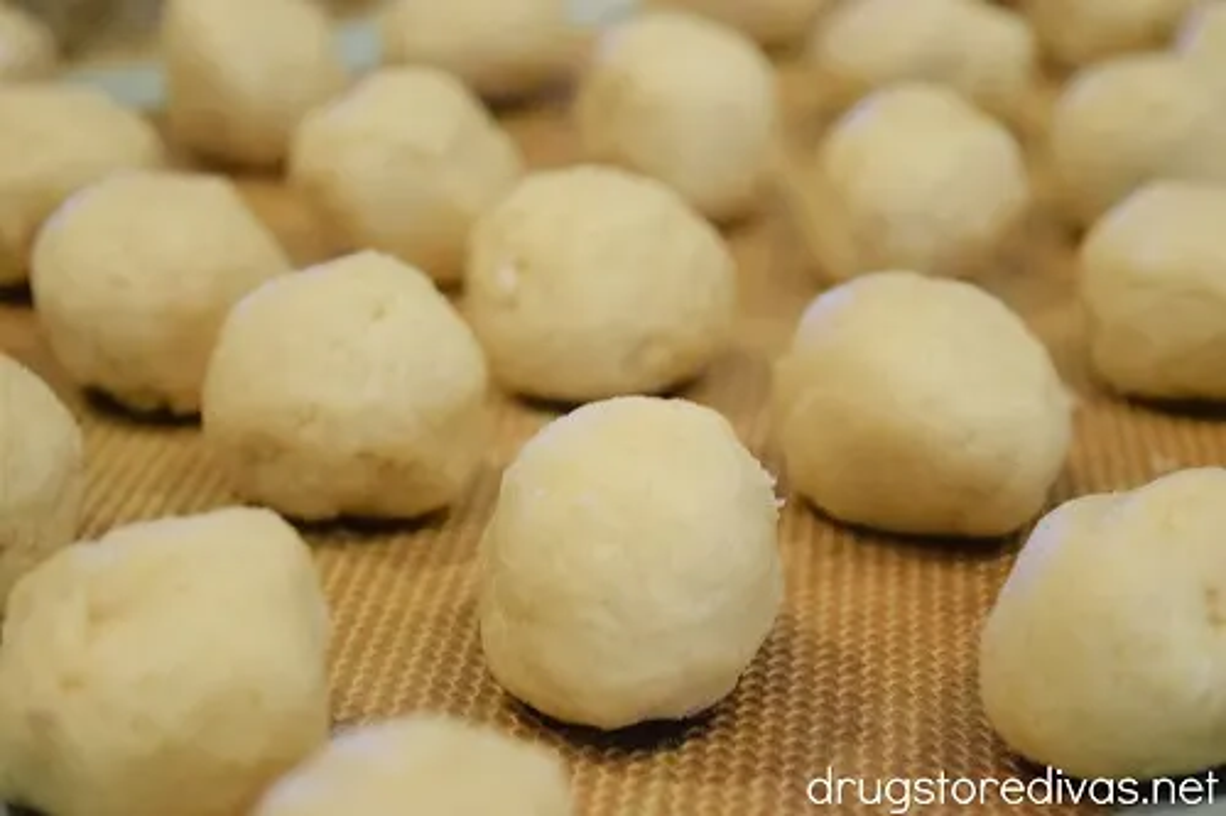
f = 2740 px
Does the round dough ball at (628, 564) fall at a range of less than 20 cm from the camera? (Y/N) N
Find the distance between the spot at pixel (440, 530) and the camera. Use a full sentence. The distance between the lens and the spot at pixel (440, 530) is 28 cm.
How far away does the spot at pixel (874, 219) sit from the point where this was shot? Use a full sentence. Seen from the camera, the spot at pixel (874, 219) lies at a depth of 33 cm.
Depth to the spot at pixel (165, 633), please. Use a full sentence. The distance between the lens and the spot at pixel (165, 633) is 23 cm.
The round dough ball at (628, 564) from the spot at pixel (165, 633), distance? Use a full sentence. distance from the round dough ball at (628, 564) to the spot at pixel (165, 633) is roughly 4 cm
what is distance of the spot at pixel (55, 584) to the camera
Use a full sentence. The camera sees the spot at pixel (55, 584) at a depth of 24 cm.
